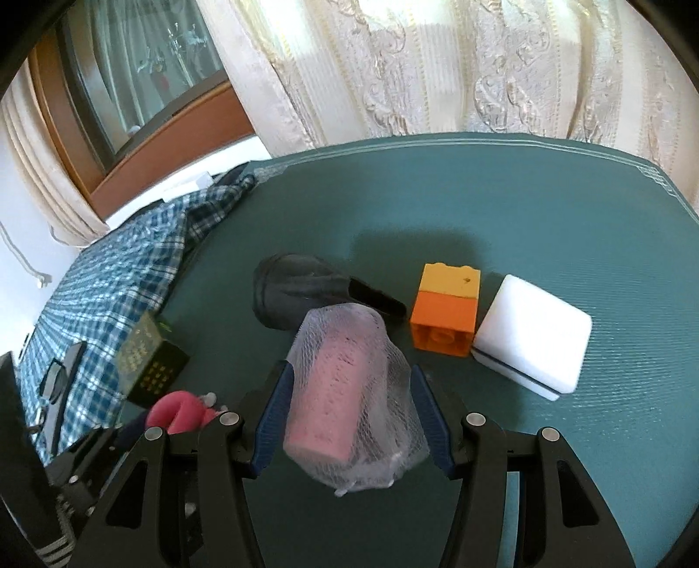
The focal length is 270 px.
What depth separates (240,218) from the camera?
12.49 inches

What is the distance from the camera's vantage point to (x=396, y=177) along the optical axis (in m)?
0.276

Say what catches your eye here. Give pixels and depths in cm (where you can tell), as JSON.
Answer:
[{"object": "white mesh bag", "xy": [345, 393]}, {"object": "white sponge block", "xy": [533, 345], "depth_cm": 10.5}, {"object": "orange-yellow block", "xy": [446, 315], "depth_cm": 12.4}]

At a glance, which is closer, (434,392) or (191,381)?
(434,392)

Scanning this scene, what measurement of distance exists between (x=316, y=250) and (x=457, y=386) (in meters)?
0.160

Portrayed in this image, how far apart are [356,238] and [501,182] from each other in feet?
0.540

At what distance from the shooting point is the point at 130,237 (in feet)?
1.360

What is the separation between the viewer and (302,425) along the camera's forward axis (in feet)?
0.305

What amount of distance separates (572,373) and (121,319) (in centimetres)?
38.1

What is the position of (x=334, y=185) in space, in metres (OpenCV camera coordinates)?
(-0.019, -0.130, 0.298)

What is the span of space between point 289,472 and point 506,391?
0.415 feet

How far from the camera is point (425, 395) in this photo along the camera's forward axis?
0.092 metres

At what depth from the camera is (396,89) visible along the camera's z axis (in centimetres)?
29.0

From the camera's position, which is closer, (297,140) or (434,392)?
(434,392)

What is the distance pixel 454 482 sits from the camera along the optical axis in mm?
101

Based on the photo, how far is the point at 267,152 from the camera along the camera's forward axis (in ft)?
1.384

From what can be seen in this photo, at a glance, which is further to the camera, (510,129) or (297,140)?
(297,140)

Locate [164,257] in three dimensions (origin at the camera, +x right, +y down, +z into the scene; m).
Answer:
(-0.224, -0.047, 0.266)
